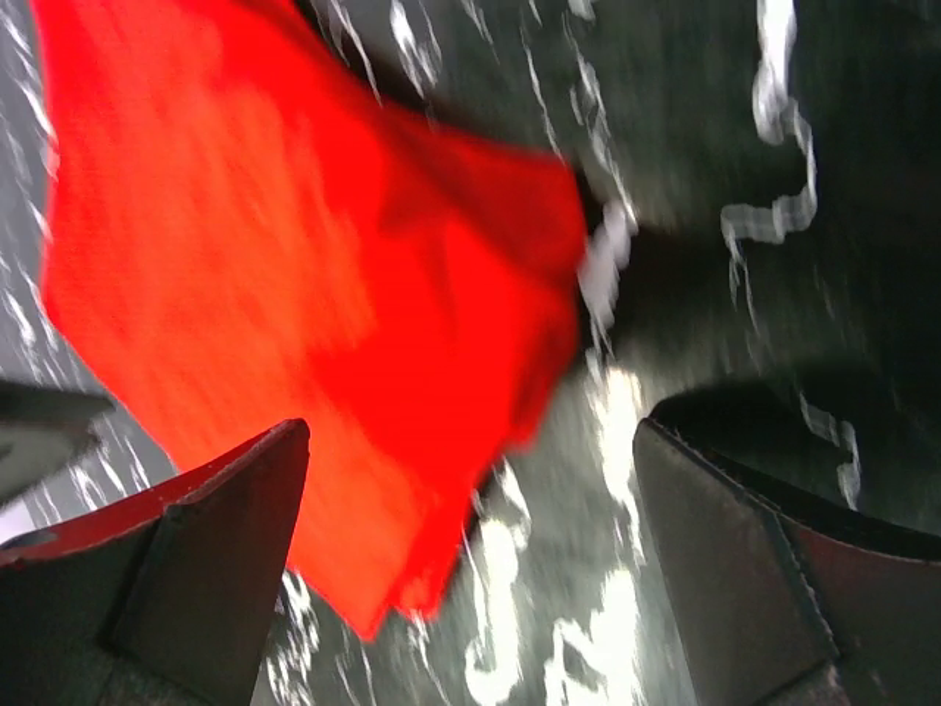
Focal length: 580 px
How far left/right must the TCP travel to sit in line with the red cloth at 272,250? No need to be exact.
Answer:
Roughly 6 cm left for the red cloth at 272,250.
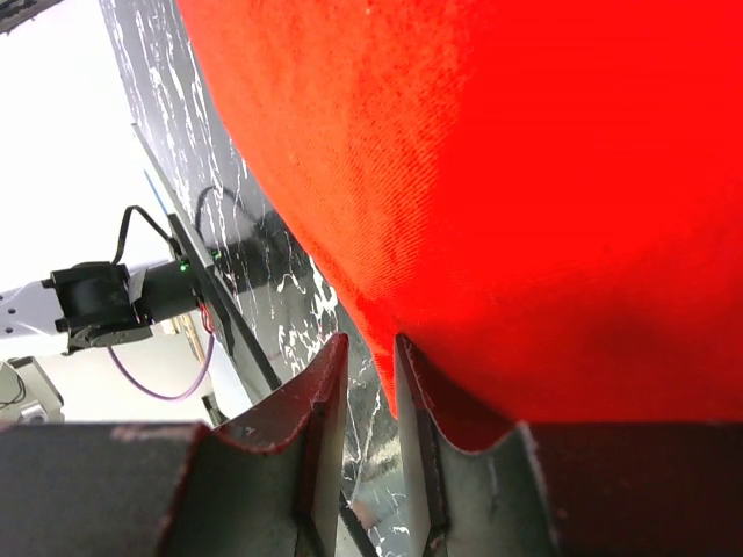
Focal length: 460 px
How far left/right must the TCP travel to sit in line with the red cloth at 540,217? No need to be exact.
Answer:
Roughly 3 cm right for the red cloth at 540,217.
